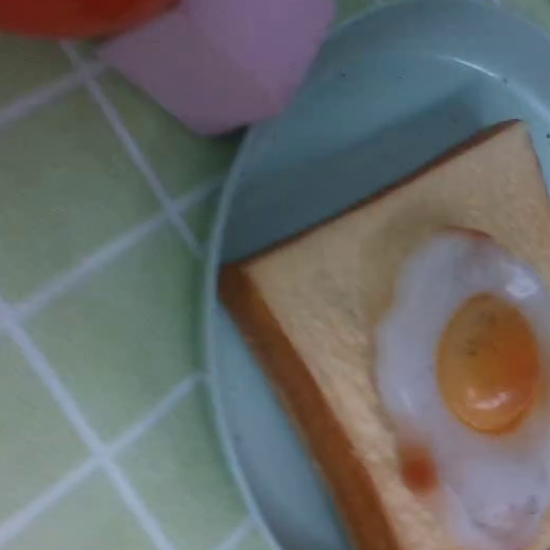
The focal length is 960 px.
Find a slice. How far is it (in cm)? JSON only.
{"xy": [308, 292], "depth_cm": 22.6}
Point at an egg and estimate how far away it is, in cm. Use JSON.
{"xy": [478, 377], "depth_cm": 24.5}
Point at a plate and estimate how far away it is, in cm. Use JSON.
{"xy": [435, 69], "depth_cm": 28.7}
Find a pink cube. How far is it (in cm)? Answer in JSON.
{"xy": [218, 58], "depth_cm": 20.9}
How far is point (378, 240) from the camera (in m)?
0.241
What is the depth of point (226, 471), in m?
0.237
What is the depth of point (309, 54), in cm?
22.0
